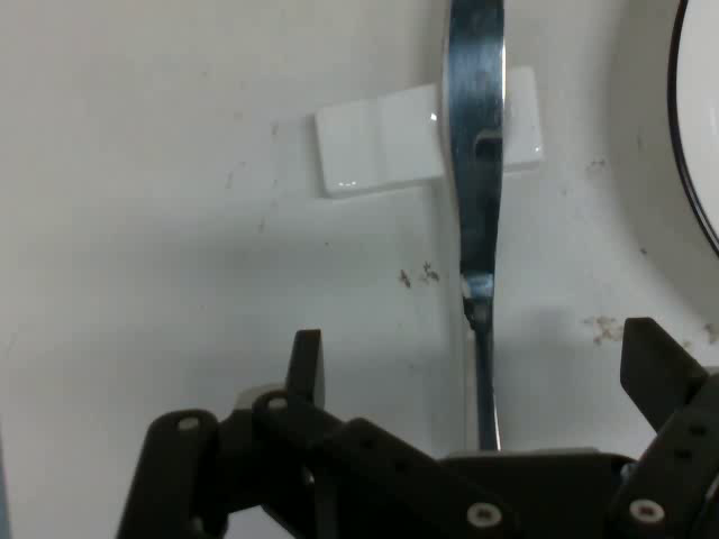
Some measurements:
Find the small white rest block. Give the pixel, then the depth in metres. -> x=382, y=145, 0.219 metres
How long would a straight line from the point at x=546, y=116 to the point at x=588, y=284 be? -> The distance is about 0.056 metres.
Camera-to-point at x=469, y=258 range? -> 0.216 metres or so.
